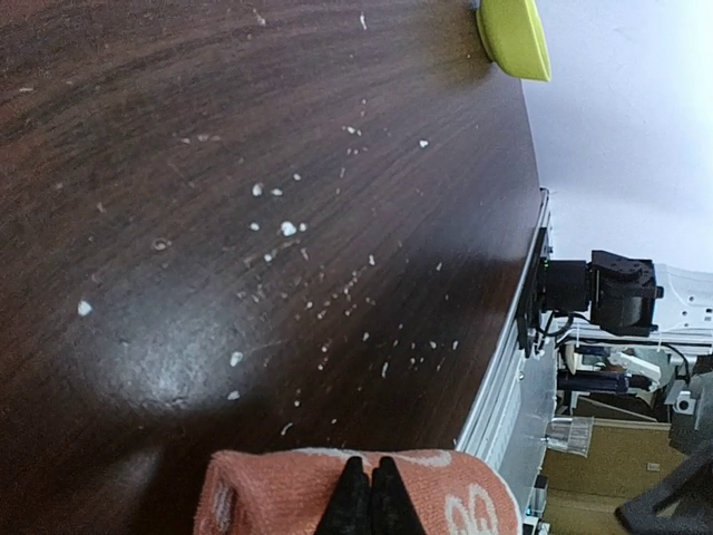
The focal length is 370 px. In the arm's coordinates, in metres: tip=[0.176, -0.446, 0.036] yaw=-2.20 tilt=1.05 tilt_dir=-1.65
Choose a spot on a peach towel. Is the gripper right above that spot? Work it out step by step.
Peach towel: at (273, 493)
Spot straight below the gripper: (293, 447)
Error right in the image ≈ -0.028 m
Error up in the image ≈ 0.003 m
Image right, in the arm's axes = (cos(yaw), sin(yaw)) = (cos(-2.20), sin(-2.20)) = (-0.589, -0.808)
Image up, in the arm's axes = (-sin(yaw), cos(yaw)) = (0.808, -0.589)
Move = error right * image right + error up * image up = -0.028 * (-0.589, -0.808) + 0.003 * (0.808, -0.589) = (0.019, 0.021) m
New position = tip + move = (0.176, -0.446) + (0.019, 0.021) = (0.195, -0.425) m
Length of the move = sqrt(0.019^2 + 0.021^2) = 0.028 m
Lined up (within 0.02 m)? 0.028 >= 0.02, so no
